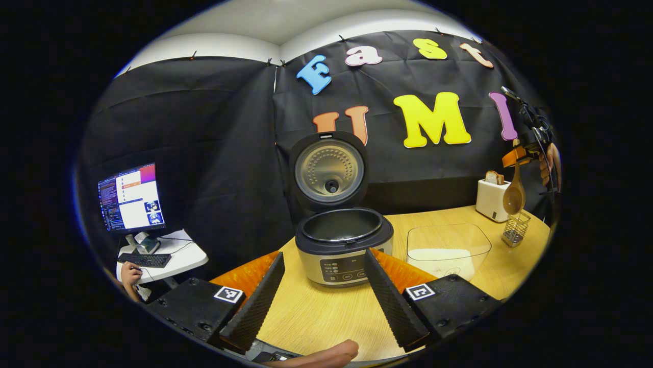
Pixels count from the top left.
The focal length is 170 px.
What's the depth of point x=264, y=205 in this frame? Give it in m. 0.913 m
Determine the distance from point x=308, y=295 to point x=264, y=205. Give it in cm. 71.8 cm
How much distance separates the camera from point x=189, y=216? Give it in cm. 62.8 cm
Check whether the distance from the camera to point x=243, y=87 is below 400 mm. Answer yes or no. No
